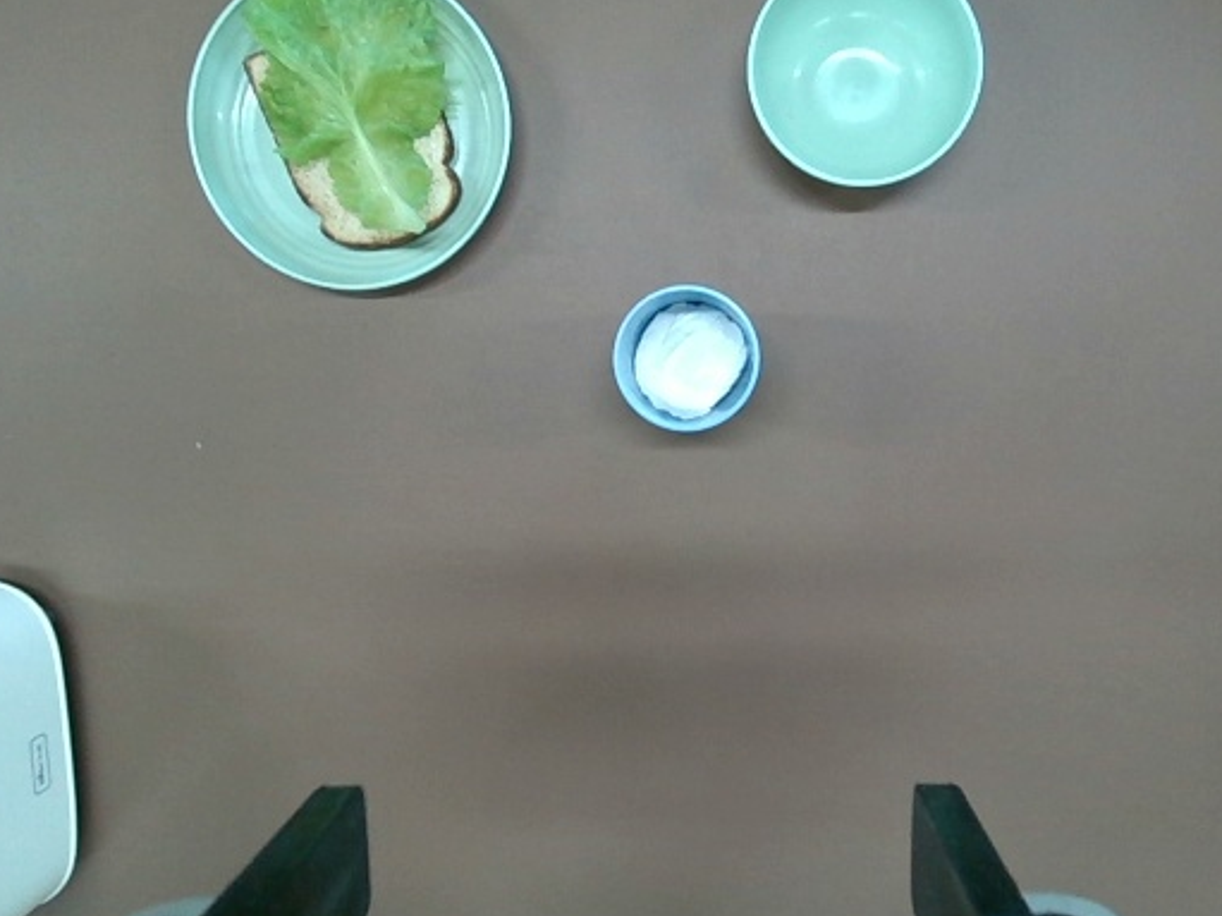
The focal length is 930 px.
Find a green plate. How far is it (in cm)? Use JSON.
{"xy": [240, 168], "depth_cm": 57.8}
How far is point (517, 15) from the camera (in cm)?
57.9
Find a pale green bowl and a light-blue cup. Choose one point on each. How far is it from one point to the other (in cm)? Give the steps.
Pale green bowl: pixel (866, 60), depth ≈ 56.7 cm
Light-blue cup: pixel (680, 295), depth ≈ 53.0 cm
Gap in the image plane ≈ 18.9 cm
Depth gap = 56.7 - 53.0 = 3.7 cm
Total distance = √(gap in the image plane² + depth gap²) = √(18.9² + 3.7²) = 19.3 cm
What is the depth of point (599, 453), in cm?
61.2
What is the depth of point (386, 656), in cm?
63.0
